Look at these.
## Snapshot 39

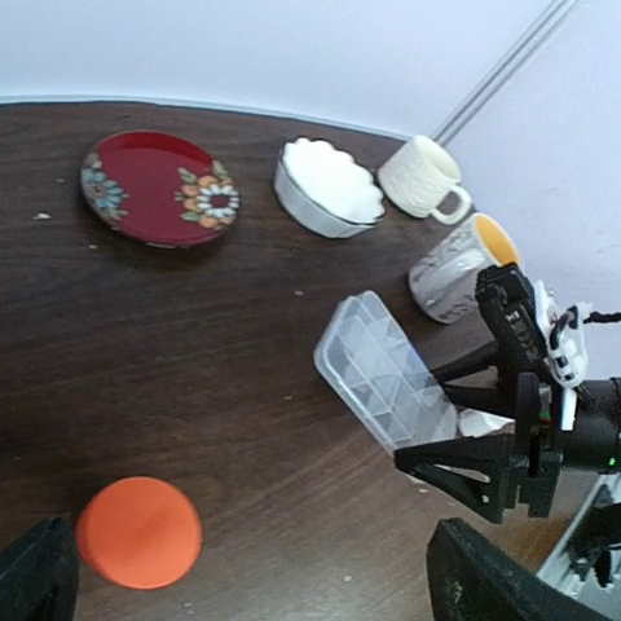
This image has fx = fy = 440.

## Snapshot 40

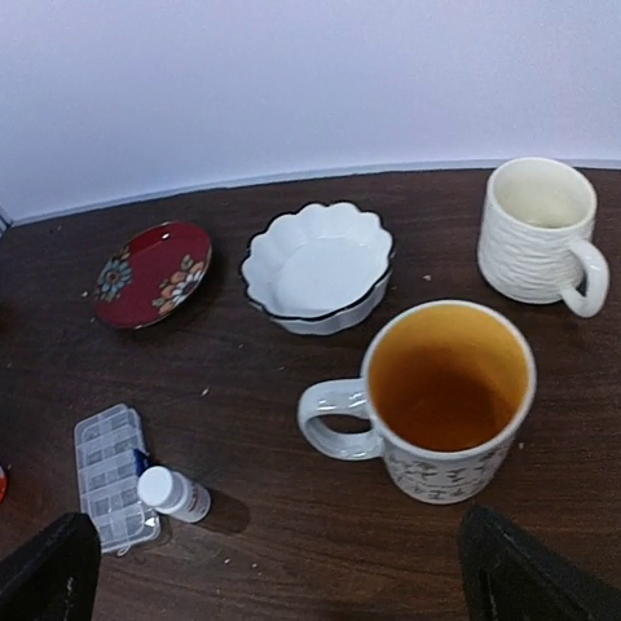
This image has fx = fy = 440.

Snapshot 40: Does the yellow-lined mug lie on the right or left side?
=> Right.
